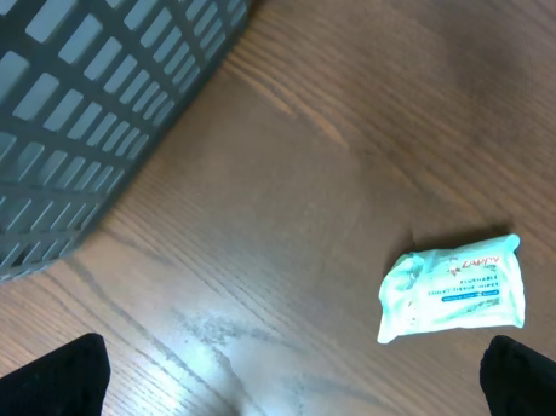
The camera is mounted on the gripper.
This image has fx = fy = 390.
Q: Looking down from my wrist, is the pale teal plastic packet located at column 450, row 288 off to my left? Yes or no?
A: no
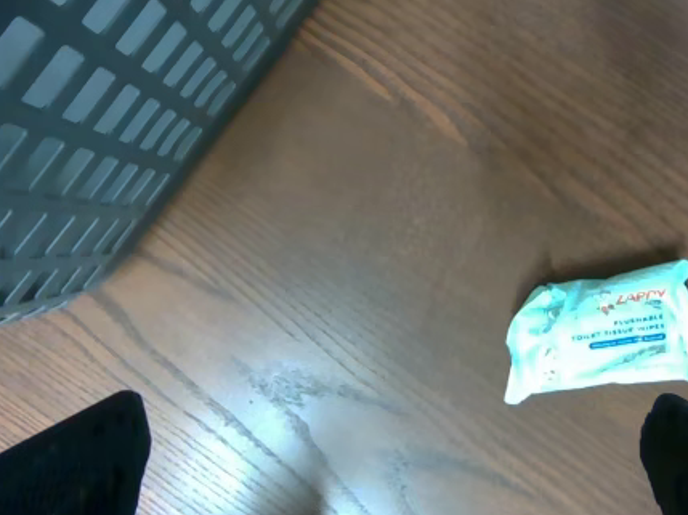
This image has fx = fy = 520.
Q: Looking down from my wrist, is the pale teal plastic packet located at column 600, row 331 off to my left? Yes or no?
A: no
